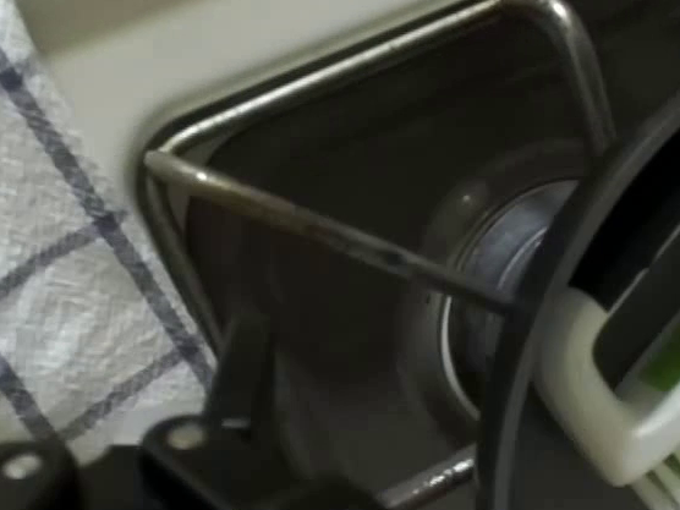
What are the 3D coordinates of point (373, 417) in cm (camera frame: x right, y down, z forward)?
(1.0, 4.9, 27.1)

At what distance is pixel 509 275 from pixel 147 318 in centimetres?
10.5

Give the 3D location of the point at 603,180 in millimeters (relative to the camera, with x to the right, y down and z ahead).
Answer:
(53, -15, 180)

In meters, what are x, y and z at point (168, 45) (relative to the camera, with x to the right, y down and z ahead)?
(-0.041, -0.050, 0.217)

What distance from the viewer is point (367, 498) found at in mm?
94

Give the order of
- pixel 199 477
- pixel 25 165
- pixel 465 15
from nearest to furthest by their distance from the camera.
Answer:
pixel 199 477, pixel 25 165, pixel 465 15

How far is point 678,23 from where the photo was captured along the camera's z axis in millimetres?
272

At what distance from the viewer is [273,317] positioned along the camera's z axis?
0.25 meters

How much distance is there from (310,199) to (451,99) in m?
0.05

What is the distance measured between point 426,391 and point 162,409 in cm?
8.9

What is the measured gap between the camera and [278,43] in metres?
0.23

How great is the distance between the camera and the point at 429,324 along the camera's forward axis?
0.27m

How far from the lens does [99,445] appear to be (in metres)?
0.22

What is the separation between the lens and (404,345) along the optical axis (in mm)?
271

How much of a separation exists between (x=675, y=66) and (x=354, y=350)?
5.20 inches

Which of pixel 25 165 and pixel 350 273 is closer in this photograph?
pixel 25 165

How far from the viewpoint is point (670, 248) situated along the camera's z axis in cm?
21.4

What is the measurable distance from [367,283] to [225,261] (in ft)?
0.15

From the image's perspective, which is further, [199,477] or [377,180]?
[377,180]

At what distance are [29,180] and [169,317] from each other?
0.05 m

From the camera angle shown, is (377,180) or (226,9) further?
(377,180)

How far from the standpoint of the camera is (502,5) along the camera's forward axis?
0.787ft

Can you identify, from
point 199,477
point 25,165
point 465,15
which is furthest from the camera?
point 465,15
